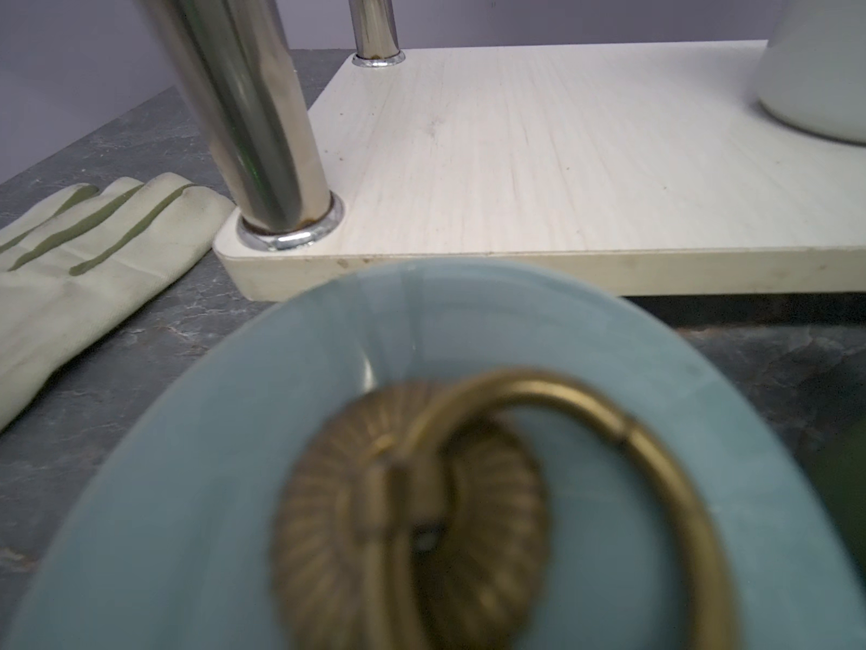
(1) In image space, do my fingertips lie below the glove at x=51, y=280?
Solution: yes
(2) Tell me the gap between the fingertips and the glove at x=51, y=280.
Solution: 22.4 cm
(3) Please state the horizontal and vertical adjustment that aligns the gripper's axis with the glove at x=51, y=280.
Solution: left: 19.8 cm, up: 2.5 cm
